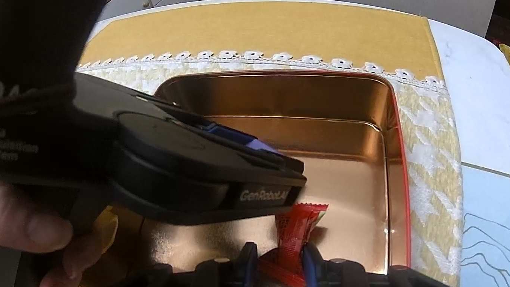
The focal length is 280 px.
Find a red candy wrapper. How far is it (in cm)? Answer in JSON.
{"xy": [281, 263], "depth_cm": 14.1}
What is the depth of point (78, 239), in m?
0.10
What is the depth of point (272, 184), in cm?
11.6
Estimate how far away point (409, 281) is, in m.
0.08
